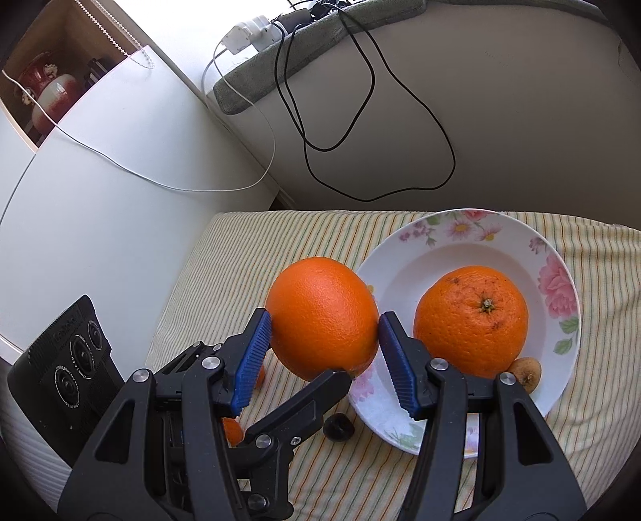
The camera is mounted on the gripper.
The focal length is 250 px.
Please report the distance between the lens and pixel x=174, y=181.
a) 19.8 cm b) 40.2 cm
b
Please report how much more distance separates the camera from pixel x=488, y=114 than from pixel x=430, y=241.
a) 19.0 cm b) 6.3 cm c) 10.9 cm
b
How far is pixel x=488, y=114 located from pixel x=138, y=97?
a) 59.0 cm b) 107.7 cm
a
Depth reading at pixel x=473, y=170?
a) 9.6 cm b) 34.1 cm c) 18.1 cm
b
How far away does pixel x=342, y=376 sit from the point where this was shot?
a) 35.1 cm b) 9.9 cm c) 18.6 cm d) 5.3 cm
b
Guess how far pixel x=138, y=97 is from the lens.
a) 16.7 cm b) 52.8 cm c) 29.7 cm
c
